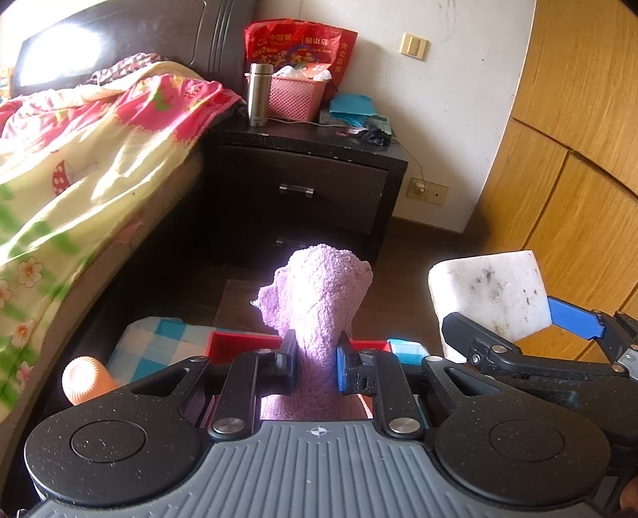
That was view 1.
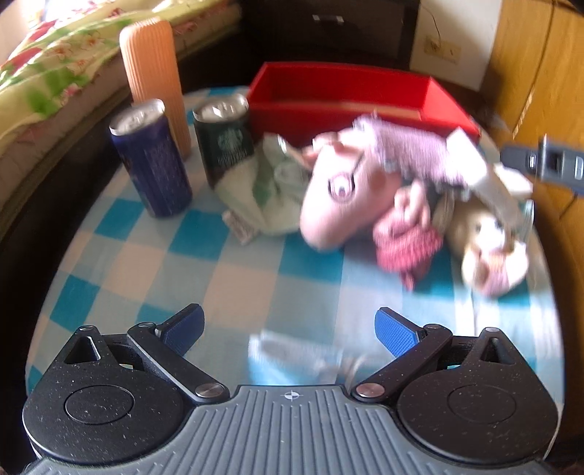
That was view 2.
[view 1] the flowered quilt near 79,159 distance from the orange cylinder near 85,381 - 0.559 m
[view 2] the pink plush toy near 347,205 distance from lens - 0.199 m
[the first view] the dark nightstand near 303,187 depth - 0.777 m
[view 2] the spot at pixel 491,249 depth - 0.193 m
